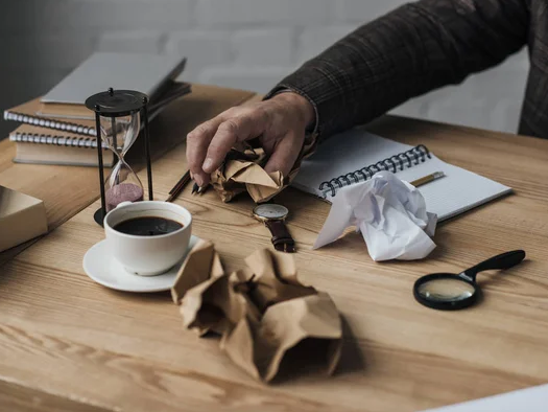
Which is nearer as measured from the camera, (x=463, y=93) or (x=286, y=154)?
(x=286, y=154)

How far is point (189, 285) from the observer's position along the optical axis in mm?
819

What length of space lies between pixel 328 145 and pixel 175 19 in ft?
3.70

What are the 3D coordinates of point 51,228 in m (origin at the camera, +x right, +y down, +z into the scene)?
(-0.28, 0.03, 1.02)

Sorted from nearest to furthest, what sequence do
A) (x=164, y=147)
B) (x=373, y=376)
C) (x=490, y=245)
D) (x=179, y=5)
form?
1. (x=373, y=376)
2. (x=490, y=245)
3. (x=164, y=147)
4. (x=179, y=5)

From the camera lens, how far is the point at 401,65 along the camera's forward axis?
55.0 inches

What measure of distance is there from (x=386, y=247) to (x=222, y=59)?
4.77 ft

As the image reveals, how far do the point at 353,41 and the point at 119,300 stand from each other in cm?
72

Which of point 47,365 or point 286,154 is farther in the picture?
point 286,154

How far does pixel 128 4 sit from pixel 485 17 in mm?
1140

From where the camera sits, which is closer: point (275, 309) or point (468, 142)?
point (275, 309)

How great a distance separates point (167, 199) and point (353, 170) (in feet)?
0.91

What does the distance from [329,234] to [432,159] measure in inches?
13.0

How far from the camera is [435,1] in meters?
1.48

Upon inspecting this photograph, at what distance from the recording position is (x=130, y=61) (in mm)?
1457

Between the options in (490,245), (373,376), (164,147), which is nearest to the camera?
(373,376)

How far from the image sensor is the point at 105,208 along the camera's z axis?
103cm

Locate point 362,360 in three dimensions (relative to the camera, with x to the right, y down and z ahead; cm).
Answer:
(8, 15, 75)

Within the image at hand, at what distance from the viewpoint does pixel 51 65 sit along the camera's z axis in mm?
2363

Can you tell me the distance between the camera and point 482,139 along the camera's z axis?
1327 mm

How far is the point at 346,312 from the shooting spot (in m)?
0.83

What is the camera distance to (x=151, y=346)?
77 centimetres

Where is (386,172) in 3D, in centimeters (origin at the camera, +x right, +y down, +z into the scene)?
(14, -4, 99)
